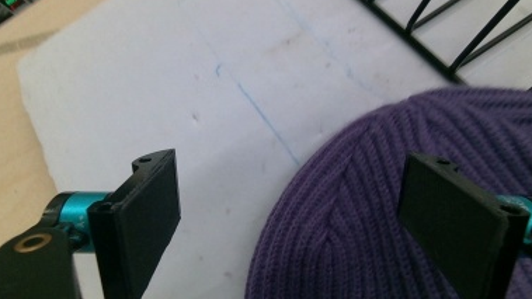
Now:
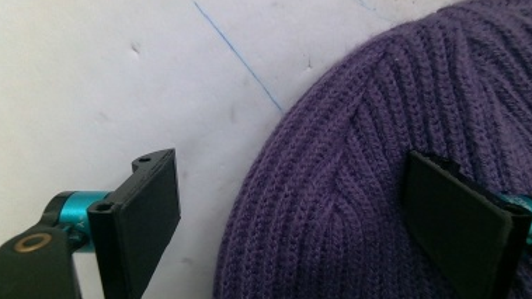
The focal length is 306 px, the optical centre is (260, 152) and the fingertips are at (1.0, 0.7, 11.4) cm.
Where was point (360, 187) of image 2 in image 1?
[346, 223]
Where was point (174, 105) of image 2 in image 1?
[222, 159]
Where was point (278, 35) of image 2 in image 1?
[298, 109]
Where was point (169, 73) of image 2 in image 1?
[218, 136]
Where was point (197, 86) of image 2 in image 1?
[238, 145]
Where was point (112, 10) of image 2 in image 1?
[179, 89]
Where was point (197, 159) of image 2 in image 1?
[237, 199]
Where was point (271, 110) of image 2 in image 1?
[291, 165]
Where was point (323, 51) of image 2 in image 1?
[331, 121]
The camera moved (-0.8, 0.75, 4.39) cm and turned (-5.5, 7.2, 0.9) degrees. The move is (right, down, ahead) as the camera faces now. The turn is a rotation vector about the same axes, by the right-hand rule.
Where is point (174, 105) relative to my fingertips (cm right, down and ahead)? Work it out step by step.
Same point in image 1: (222, 159)
Lens distortion: small
Without the rotation = (222, 159) rotated by (5.5, -7.2, -0.9) degrees = (182, 130)
Shift in y = 130 - 105 = 25 px
Pixels from centre = 130 - 152 = -22 px
Depth = (focal length · move down - pixels from centre · move ahead) / shift = (306 · 0.75 - (-22) · 4.39) / 25 = (229.5 - (-96.58)) / 25 = 326.08 / 25 = 13.0 cm
Right of the camera = (x - centre x) · depth / focal length = (174 - 260) · 13.0 / 306 = -3.7 cm
Down from the camera = (y - centre y) · depth / focal length = (105 - 152) · 13.0 / 306 = -2.0 cm
From the fingertips = (right, down, depth) - fingertips = (-3.7, -2.0, 13.0) - (1.0, 0.7, 11.4) = (-4.7, -2.7, 1.6) cm
Would the fingertips close on that exact spot? no
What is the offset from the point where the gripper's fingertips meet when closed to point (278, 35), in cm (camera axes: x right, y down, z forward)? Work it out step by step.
Same point in image 1: (298, 109)
Lens distortion: small
Without the rotation = (298, 109) rotated by (5.5, -7.2, -0.9) degrees = (259, 79)
Shift in y = 79 - 35 = 44 px
Pixels from centre = 79 - 152 = -73 px
Depth = (focal length · move down - pixels from centre · move ahead) / shift = (306 · 0.75 - (-73) · 4.39) / 44 = (229.5 - (-320.47)) / 44 = 549.97 / 44 = 12.5 cm
Right of the camera = (x - centre x) · depth / focal length = (278 - 260) · 12.5 / 306 = 0.7 cm
Down from the camera = (y - centre y) · depth / focal length = (35 - 152) · 12.5 / 306 = -4.8 cm
From the fingertips = (right, down, depth) - fingertips = (0.7, -4.8, 12.5) - (1.0, 0.7, 11.4) = (-0.3, -5.5, 1.1) cm
Would the fingertips close on that exact spot? no
